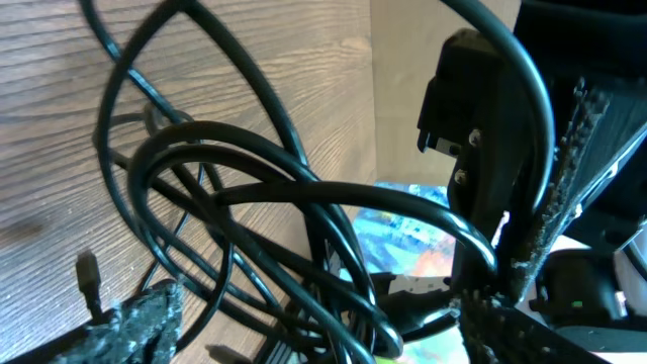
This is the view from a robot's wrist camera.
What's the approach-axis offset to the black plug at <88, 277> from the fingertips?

Around 3.9 inches.

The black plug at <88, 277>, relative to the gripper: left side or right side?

Left.

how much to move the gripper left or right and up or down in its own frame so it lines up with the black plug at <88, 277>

6.3 inches to the left, then 3.3 inches down.

